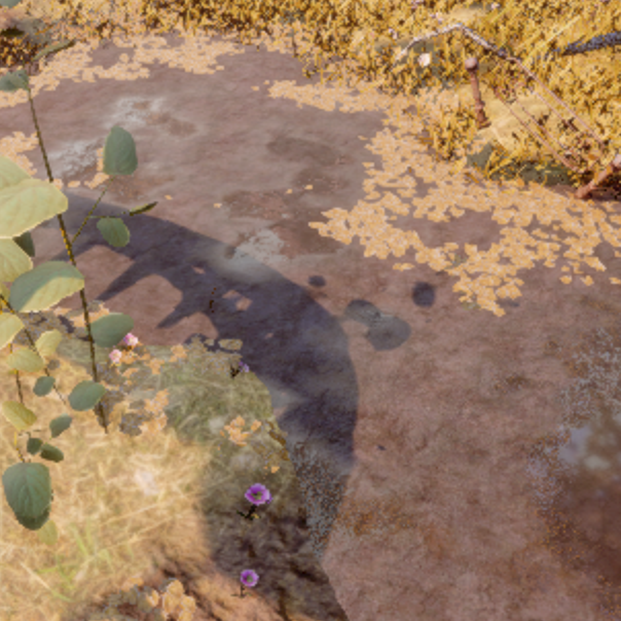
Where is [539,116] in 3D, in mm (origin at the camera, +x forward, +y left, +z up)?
(10232, -3129, 2580)

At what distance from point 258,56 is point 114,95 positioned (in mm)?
2884

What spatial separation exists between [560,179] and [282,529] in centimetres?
674

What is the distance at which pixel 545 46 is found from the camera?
11.1 m

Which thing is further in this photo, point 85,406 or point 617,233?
point 617,233

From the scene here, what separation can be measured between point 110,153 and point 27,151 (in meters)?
6.08

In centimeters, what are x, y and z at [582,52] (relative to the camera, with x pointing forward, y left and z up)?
(1102, -392, 364)

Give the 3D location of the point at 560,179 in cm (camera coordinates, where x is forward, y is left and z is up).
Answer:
(965, -327, 162)

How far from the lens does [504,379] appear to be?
21.6ft

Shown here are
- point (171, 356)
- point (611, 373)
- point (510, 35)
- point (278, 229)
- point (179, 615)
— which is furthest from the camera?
point (510, 35)

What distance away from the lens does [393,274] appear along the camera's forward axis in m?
7.79

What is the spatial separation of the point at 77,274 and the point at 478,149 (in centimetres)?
718

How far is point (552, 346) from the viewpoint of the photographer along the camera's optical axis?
7009mm

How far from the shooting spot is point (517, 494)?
5487 mm

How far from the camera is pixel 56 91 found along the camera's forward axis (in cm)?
1108

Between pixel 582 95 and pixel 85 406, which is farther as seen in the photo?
pixel 582 95

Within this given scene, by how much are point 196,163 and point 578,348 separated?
5.53 metres

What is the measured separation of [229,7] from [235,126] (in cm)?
503

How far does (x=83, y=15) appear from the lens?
13.1 m

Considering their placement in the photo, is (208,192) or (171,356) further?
(208,192)

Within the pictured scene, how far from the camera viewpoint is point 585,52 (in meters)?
11.5

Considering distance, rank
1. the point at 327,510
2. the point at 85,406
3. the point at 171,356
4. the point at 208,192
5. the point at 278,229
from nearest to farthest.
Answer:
the point at 85,406 → the point at 327,510 → the point at 171,356 → the point at 278,229 → the point at 208,192

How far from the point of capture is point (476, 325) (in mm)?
7179
